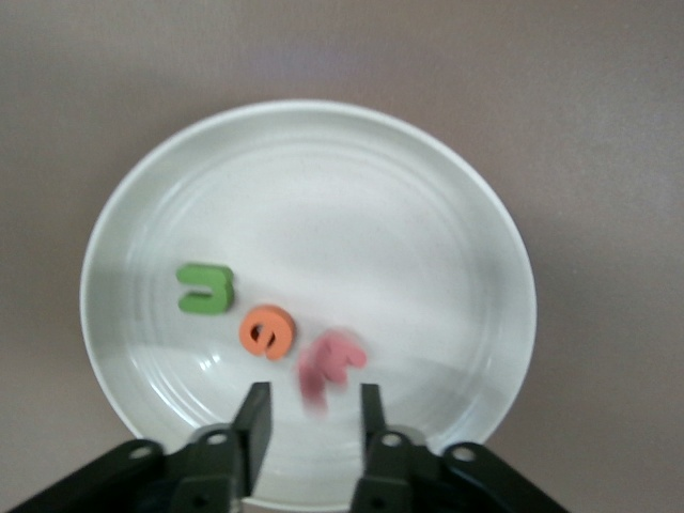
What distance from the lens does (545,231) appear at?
193 mm

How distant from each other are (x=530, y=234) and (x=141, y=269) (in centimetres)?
18.0

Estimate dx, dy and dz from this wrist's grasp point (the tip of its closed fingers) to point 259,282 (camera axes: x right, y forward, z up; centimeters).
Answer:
(-3.0, 3.2, 4.8)

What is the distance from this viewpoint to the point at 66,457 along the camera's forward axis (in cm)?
23.2

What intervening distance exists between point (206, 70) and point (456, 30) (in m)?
0.105

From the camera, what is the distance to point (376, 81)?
6.83 inches

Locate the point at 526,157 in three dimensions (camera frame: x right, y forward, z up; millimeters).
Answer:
(81, 183, 45)

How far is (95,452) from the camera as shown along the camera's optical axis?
0.231 m

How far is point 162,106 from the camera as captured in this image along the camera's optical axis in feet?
0.578

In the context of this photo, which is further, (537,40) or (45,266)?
(45,266)

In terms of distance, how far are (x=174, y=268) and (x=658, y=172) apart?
0.225 m

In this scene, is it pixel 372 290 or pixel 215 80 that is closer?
pixel 215 80

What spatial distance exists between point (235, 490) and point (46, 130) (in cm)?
17.4

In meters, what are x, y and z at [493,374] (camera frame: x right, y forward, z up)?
(0.071, 0.197, -0.056)

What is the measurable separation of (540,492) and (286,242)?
0.134m

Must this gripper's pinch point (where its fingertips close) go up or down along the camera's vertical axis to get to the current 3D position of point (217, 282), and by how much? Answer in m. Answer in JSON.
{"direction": "up", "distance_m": 0.048}

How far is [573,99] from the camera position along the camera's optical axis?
0.576ft

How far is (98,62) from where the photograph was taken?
0.561ft

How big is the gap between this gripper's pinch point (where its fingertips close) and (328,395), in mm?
53

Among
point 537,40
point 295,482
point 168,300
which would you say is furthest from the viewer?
point 295,482

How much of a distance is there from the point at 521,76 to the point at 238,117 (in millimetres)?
118

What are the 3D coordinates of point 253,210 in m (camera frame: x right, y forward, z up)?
(-0.040, 0.184, 0.021)

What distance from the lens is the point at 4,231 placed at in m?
0.193

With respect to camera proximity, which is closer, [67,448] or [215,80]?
[215,80]

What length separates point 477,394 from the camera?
20.1 cm

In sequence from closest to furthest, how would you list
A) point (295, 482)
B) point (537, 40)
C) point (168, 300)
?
point (537, 40)
point (168, 300)
point (295, 482)

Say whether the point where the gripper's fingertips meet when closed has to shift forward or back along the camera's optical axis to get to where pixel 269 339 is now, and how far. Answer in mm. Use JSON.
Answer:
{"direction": "forward", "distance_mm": 35}
